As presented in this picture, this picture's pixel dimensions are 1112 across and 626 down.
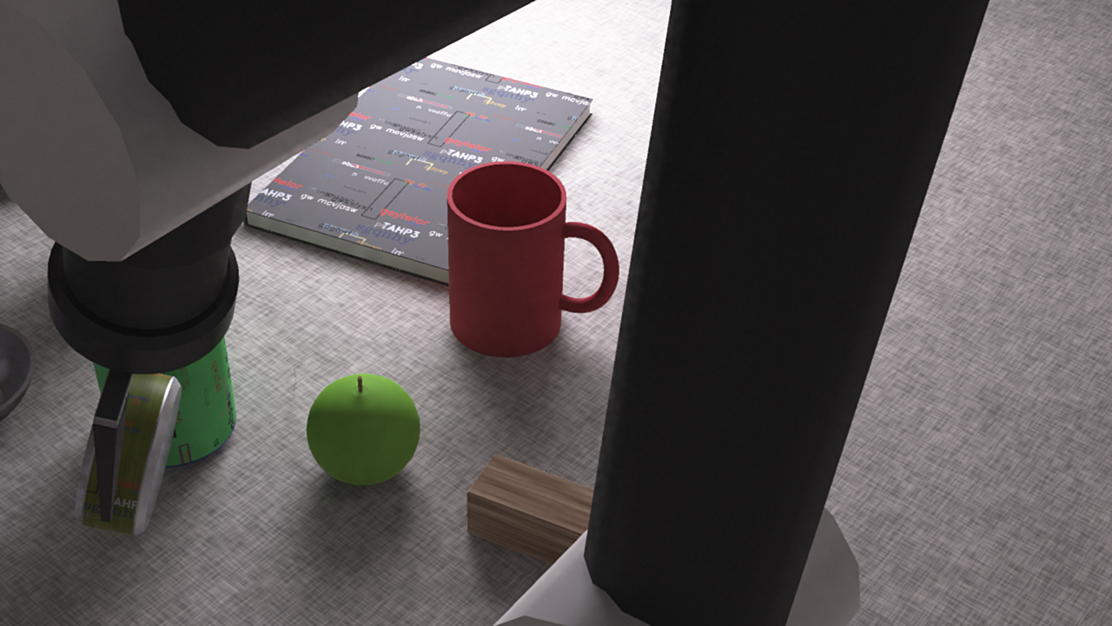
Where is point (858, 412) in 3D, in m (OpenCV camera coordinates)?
(0.188, 0.062, 0.893)

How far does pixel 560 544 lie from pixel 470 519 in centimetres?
5.6

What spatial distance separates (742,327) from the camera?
381mm

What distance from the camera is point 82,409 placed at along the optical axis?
0.874 m

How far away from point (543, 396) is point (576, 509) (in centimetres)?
13.1

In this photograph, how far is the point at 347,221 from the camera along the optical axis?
1005 mm

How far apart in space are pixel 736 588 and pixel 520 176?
50.0 centimetres

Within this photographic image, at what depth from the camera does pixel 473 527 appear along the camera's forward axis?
2.629 feet

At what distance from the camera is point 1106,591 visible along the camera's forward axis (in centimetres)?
78.9

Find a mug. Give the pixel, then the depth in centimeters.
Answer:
(514, 262), 87.3 centimeters

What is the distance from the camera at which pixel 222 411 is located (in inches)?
32.97

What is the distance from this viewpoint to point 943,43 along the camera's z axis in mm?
327

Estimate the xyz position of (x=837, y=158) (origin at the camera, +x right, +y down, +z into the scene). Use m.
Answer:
(0.067, -0.037, 0.342)

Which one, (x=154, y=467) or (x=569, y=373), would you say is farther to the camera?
(x=569, y=373)

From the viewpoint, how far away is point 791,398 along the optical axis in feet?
1.305

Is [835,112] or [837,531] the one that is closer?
[835,112]

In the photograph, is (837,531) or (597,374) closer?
(837,531)

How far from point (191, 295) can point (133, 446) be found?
0.504 feet

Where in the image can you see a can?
(135, 459)
